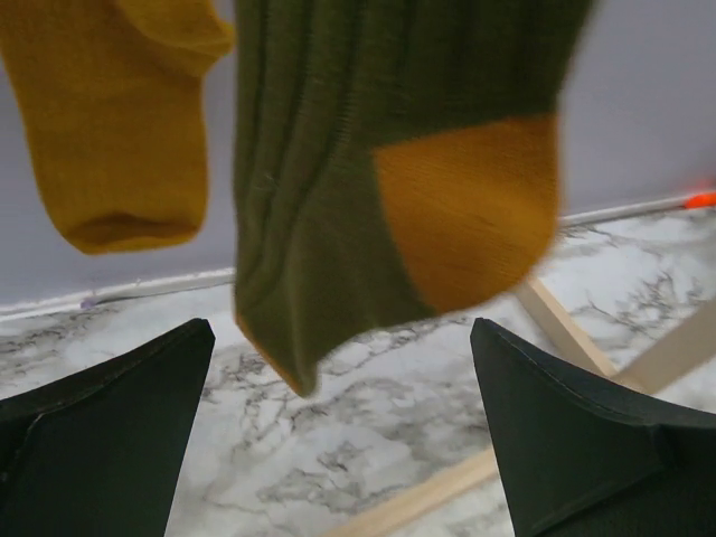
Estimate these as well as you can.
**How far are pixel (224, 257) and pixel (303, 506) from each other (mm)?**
194mm

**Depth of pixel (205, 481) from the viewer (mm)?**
268mm

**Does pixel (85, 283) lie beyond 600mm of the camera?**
No

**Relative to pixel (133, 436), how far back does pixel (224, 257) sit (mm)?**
256mm

